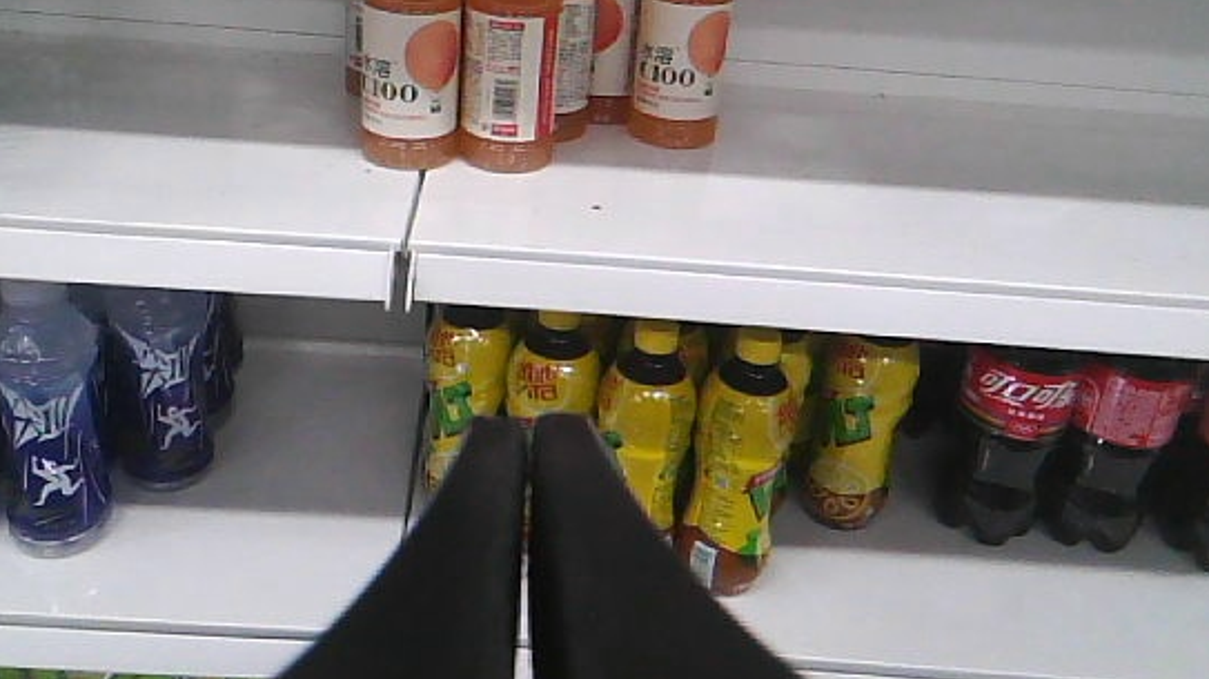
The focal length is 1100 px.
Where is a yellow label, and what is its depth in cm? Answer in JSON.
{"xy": [742, 433], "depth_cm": 74.7}
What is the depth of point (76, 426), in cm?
77.0
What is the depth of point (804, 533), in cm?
87.2
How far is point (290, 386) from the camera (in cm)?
100.2
